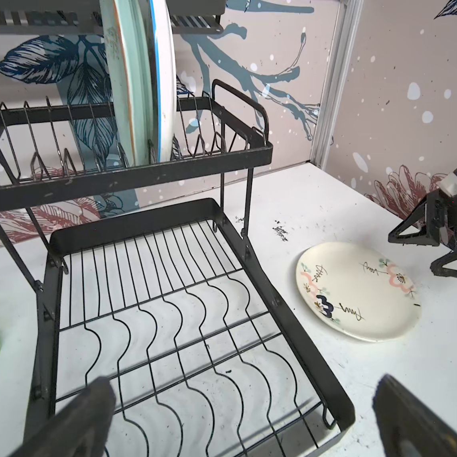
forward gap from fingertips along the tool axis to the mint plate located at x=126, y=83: 16 cm
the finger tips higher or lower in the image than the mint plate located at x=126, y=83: lower
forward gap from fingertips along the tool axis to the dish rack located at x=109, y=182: 16 cm
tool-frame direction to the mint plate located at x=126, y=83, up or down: up
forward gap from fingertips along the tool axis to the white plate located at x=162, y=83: 17 cm
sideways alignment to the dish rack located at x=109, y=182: left by 11 cm
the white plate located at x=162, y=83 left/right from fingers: left by 6 cm
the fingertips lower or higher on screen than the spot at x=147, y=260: lower
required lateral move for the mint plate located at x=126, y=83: left
